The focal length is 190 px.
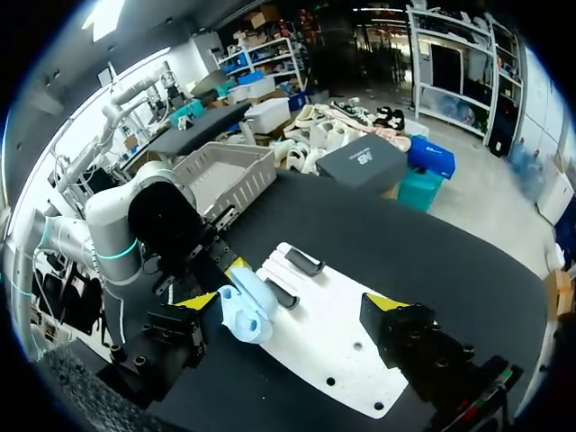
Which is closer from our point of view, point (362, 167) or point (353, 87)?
point (362, 167)

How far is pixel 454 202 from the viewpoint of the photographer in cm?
111.8

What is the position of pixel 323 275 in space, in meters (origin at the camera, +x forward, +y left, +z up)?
(0.283, -0.049, -0.077)

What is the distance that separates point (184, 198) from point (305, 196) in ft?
0.906

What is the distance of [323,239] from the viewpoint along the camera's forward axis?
331 millimetres

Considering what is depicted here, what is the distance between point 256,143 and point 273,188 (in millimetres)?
1279

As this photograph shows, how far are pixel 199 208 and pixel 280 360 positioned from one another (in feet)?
1.424

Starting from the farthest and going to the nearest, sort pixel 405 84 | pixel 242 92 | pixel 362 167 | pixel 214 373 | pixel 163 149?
1. pixel 405 84
2. pixel 242 92
3. pixel 163 149
4. pixel 362 167
5. pixel 214 373

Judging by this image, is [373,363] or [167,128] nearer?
[373,363]

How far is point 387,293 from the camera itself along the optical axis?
0.245 metres

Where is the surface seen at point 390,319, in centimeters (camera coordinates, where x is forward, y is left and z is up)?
(7.0, -4.4, -4.3)

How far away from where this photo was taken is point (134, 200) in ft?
0.434

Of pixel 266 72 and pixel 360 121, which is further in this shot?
pixel 266 72

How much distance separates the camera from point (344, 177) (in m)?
0.605

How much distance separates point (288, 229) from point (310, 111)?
872 mm

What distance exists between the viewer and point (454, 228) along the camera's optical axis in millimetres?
268

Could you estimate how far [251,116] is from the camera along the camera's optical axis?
4.730 feet

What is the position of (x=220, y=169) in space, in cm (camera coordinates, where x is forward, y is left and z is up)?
(58.7, 24.2, 19.0)

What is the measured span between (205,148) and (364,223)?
1.883ft

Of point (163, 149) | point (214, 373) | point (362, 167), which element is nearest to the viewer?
point (214, 373)

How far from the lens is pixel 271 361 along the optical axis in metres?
0.223

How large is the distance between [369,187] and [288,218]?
37.6 cm

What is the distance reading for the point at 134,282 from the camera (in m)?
0.379
